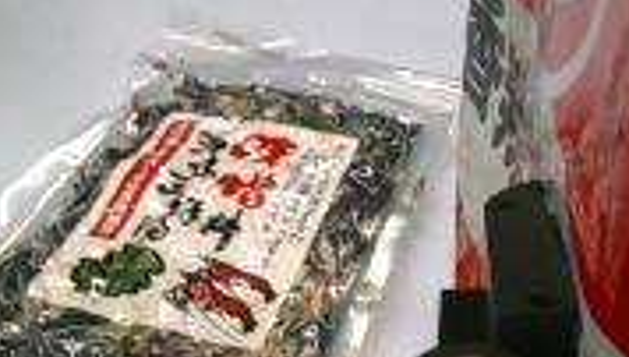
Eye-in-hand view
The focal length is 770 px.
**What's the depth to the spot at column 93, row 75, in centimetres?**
approx. 46.1 centimetres

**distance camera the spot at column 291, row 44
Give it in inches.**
approx. 18.0 inches

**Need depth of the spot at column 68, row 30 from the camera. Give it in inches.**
approx. 19.6 inches

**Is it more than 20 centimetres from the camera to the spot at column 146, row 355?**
yes

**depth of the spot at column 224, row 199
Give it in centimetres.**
approx. 35.7 centimetres

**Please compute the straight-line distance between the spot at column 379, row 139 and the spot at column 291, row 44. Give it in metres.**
approx. 0.109 metres

